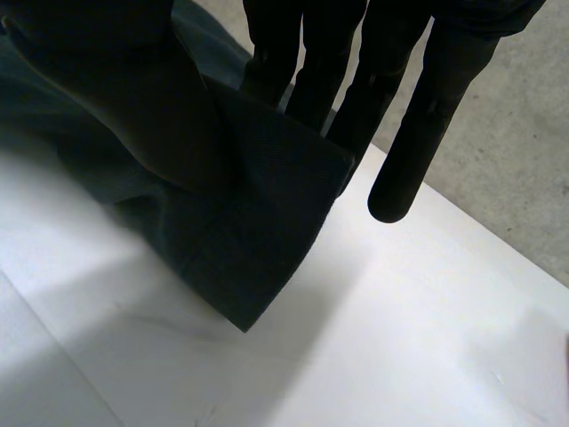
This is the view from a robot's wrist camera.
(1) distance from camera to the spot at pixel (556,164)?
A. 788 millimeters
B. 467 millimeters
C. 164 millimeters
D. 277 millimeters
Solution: B
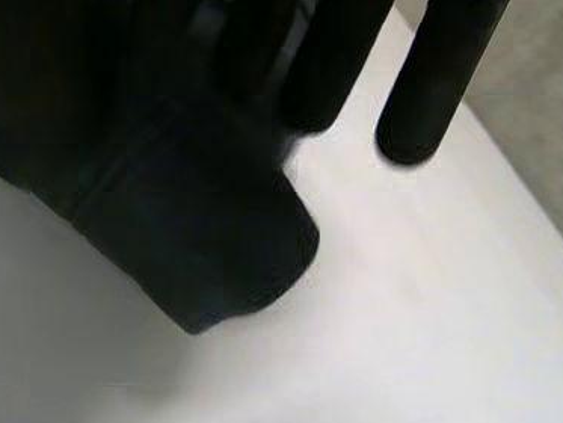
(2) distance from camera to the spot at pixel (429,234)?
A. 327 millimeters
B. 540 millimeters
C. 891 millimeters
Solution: A
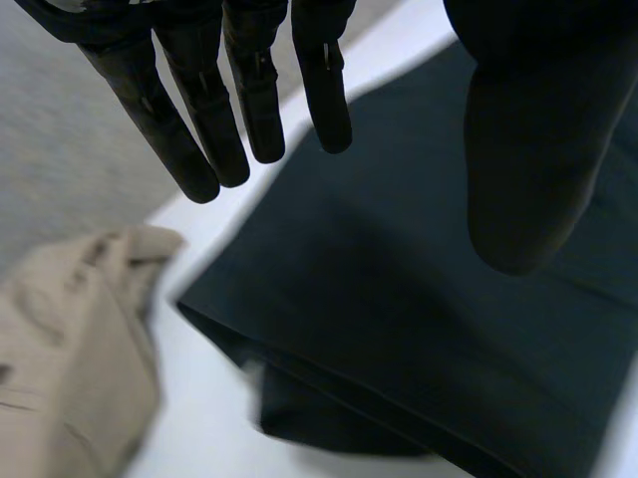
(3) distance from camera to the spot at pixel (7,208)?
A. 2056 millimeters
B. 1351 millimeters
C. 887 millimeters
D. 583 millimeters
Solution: D
